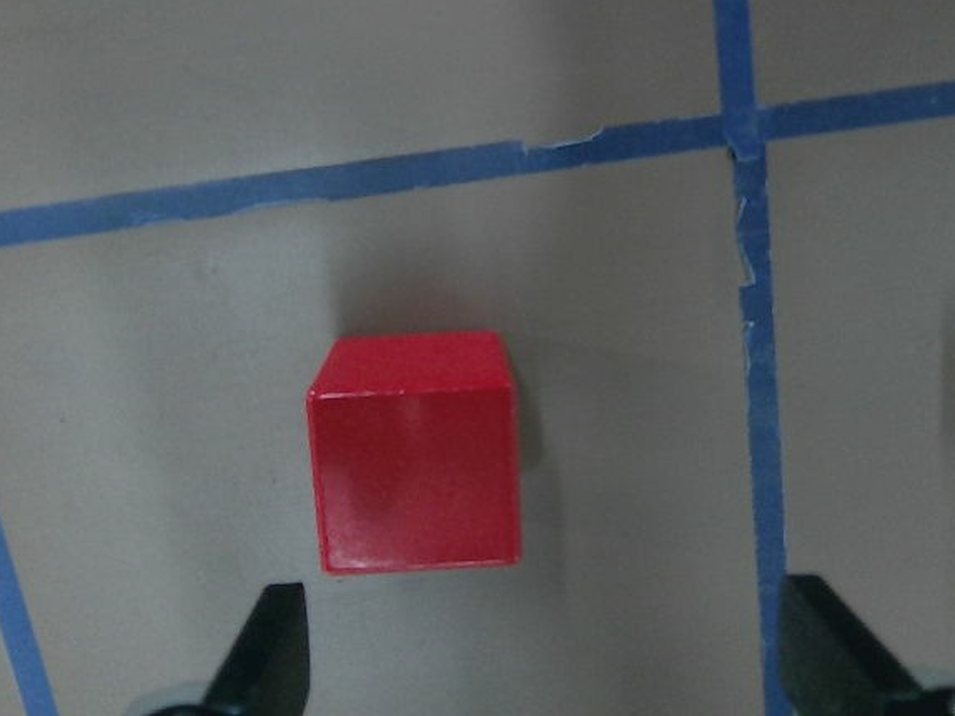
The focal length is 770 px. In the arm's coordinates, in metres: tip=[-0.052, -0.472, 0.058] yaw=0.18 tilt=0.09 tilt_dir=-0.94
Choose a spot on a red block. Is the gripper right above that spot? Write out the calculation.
Red block: pixel (411, 412)
Where the gripper would land: (523, 531)
Error right in the image ~ -0.026 m
Error up in the image ~ 0.032 m
Image right, in the arm's axes = (cos(yaw), sin(yaw)) = (cos(0.18), sin(0.18)) = (0.984, 0.179)
Image up, in the arm's axes = (-sin(yaw), cos(yaw)) = (-0.179, 0.984)
Move = error right * image right + error up * image up = -0.026 * (0.984, 0.179) + 0.032 * (-0.179, 0.984) = (-0.031, 0.027) m
Goal = tip + move = (-0.052, -0.472) + (-0.031, 0.027) = (-0.083, -0.445) m
Distance to move = sqrt((-0.031)**2 + 0.027**2) = 0.041 m
Lined up (within 0.02 m)? 0.041 >= 0.02, so no
